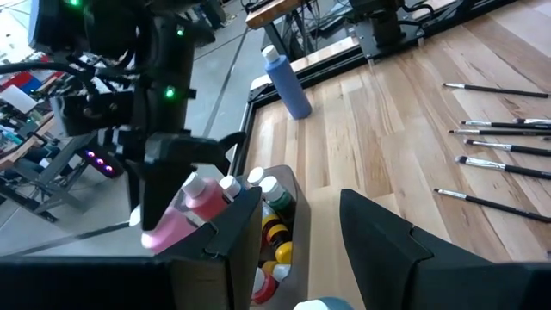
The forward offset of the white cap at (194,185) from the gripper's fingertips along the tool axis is 222 mm.
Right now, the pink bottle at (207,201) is 263 mm from the gripper tips.
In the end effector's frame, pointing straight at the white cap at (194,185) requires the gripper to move down.
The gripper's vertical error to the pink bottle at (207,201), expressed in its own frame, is 117 mm down.
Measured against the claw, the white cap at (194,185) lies left.
